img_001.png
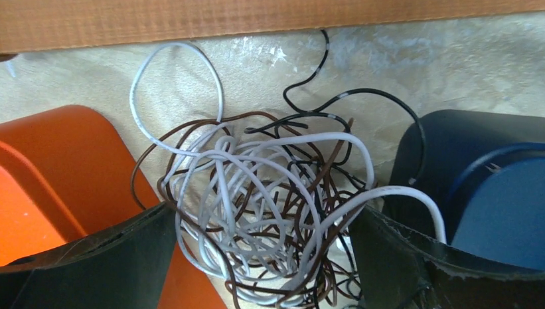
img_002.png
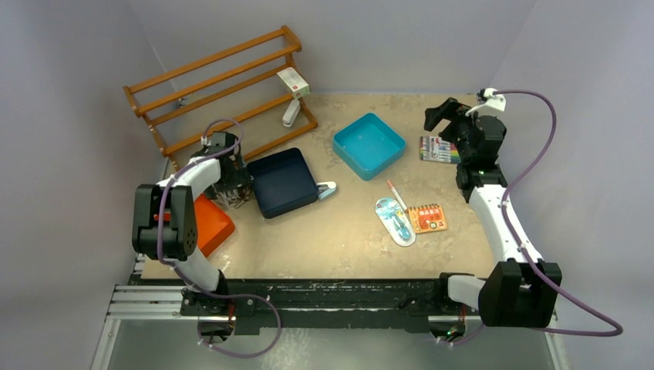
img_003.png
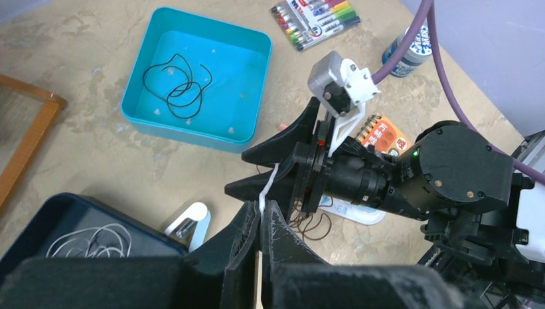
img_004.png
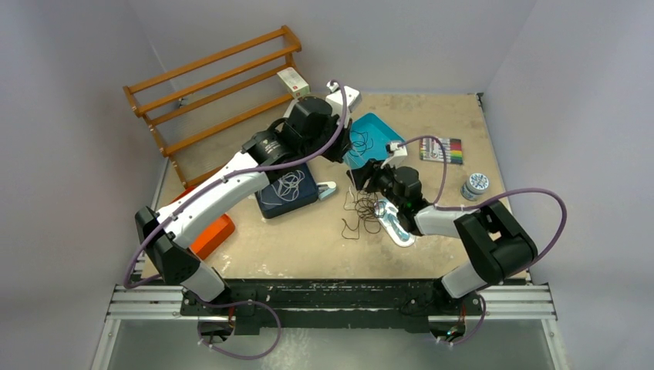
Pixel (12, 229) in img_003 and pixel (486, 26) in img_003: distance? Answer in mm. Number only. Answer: 820
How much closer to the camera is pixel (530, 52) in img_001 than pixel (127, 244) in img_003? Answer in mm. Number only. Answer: 268
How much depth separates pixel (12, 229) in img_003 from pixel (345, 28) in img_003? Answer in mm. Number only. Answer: 148
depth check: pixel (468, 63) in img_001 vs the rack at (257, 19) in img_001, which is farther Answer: pixel (468, 63) in img_001
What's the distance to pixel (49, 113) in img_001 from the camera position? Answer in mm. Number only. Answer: 137
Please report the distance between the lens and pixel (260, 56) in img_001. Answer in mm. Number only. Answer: 138
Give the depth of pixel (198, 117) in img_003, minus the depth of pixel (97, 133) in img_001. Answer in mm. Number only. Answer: 309
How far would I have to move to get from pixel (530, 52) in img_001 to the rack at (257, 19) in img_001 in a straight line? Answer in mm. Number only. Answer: 126
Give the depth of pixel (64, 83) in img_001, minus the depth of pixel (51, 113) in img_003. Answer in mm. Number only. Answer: -249
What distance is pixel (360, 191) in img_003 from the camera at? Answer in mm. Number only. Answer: 253
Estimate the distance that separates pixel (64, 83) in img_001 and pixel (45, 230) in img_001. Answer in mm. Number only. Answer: 80
